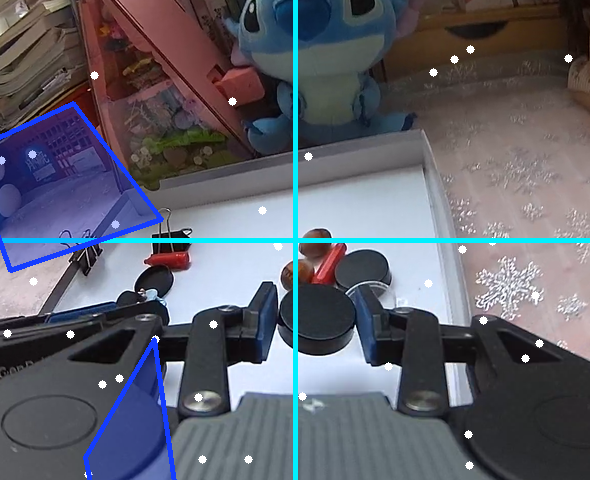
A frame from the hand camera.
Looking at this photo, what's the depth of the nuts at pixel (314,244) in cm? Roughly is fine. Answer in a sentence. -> I'd say 25 centimetres.
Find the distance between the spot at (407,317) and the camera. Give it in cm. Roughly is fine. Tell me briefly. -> Estimated at 10 centimetres.
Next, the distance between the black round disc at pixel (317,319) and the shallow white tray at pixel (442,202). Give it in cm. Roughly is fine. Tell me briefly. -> Roughly 13 centimetres in a straight line.
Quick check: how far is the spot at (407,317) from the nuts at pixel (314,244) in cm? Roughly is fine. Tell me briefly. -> About 15 centimetres.
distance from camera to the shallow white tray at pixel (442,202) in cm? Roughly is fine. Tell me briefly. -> About 22 centimetres from the camera.
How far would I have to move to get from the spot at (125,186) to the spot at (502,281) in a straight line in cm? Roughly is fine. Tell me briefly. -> Somewhere around 40 centimetres.
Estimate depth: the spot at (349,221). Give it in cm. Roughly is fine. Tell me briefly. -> 27 centimetres, roughly.
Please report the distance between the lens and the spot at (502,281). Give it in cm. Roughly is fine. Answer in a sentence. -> Its depth is about 19 centimetres.
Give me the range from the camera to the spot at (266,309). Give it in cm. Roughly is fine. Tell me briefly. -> 12 centimetres or so.
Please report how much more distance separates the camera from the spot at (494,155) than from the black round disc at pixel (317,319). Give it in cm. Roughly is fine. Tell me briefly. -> Roughly 14 centimetres farther from the camera.
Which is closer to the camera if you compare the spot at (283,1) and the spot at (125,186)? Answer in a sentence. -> The spot at (283,1) is nearer the lens.
